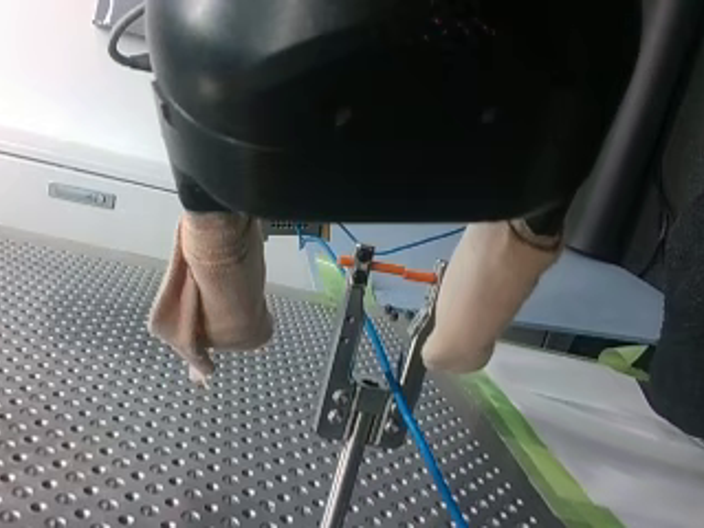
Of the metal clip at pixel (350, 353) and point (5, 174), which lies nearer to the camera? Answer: the metal clip at pixel (350, 353)
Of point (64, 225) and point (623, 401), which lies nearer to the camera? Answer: point (623, 401)
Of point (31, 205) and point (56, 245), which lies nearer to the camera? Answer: point (56, 245)
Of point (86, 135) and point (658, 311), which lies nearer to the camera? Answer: point (658, 311)
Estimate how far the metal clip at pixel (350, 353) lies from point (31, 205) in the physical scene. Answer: roughly 115.7 cm
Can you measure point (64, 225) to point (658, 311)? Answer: Just about 103.8 cm.
